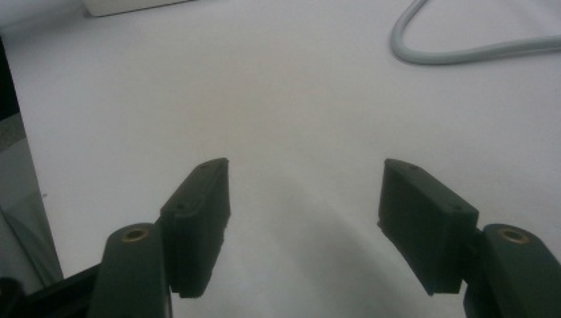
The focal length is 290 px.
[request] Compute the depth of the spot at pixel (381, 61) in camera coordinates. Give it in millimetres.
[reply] 203 mm.
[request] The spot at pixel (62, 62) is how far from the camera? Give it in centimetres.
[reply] 26.7 cm.
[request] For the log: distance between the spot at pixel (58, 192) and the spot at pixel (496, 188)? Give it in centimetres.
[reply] 25.0 cm.
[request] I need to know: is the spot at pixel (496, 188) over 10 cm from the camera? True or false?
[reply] True.
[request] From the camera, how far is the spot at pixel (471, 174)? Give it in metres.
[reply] 0.150 m.
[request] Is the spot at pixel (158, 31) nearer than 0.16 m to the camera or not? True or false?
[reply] False.
